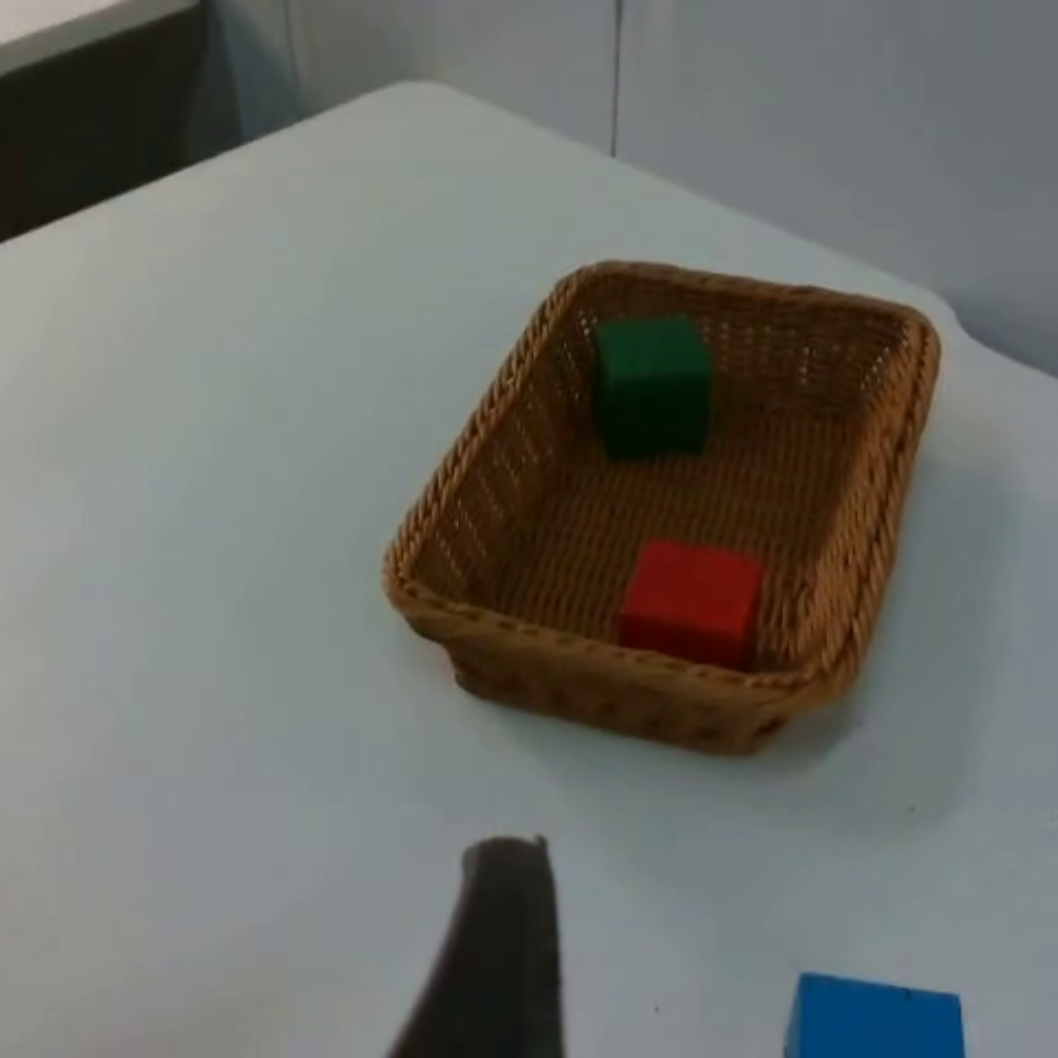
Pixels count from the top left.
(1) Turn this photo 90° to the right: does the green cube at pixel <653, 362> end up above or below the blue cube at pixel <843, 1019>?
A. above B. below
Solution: A. above
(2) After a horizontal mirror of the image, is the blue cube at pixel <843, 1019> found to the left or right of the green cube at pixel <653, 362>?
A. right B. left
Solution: B. left
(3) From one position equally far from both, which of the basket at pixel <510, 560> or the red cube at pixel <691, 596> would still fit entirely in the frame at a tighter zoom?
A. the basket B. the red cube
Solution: B. the red cube
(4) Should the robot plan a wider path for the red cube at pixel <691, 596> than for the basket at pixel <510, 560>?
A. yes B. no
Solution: B. no
